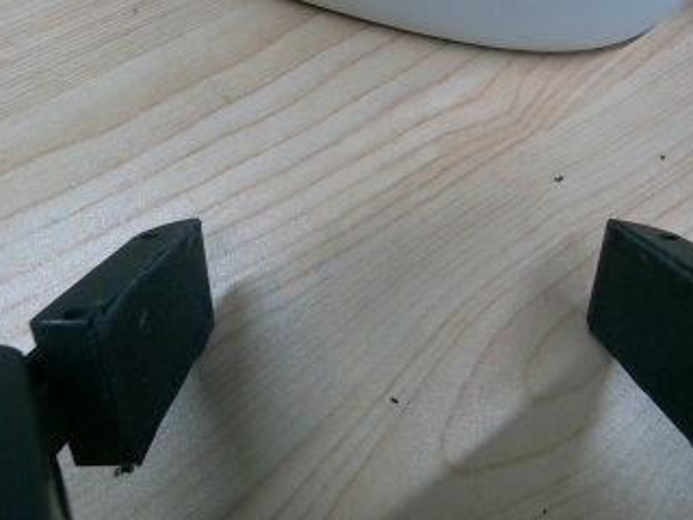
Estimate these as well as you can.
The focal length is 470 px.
* **which farther the spot at x=258, y=341 vs the spot at x=458, y=27:** the spot at x=458, y=27
* **range offset the spot at x=546, y=269 behind the spot at x=672, y=300:** 4 cm
* **d(the spot at x=146, y=248, the spot at x=48, y=317):** 2 cm
* **the spot at x=672, y=300 to the spot at x=633, y=302 dist:** 1 cm
